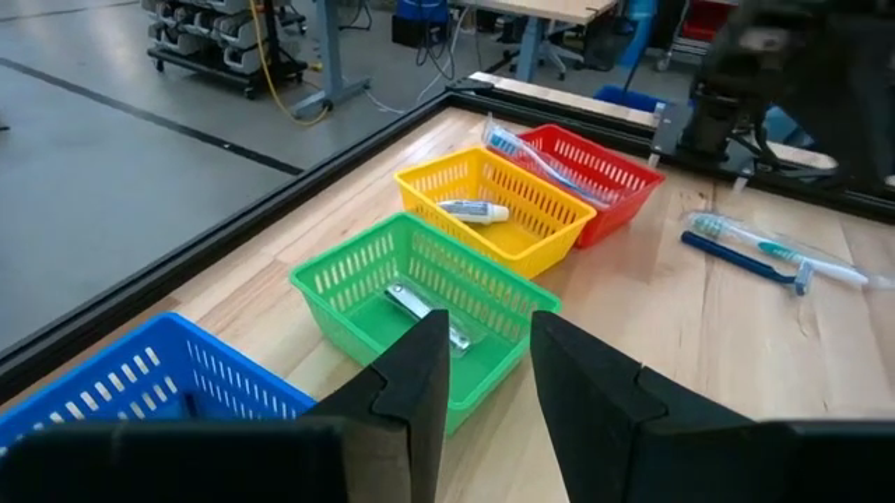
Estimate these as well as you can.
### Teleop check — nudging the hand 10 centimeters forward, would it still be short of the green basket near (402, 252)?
Yes.

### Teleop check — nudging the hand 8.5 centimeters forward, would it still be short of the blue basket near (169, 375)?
Yes.

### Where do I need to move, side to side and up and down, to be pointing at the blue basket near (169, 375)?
Move 18.0 centimeters left and 10.5 centimeters down to align with the blue basket near (169, 375).

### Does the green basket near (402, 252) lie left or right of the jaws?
Left, I think.

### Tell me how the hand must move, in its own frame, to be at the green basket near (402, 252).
Measured from the fingertips in gripper coordinates, the green basket near (402, 252) lies 5.2 centimeters left, 7.0 centimeters down and 25.6 centimeters forward.

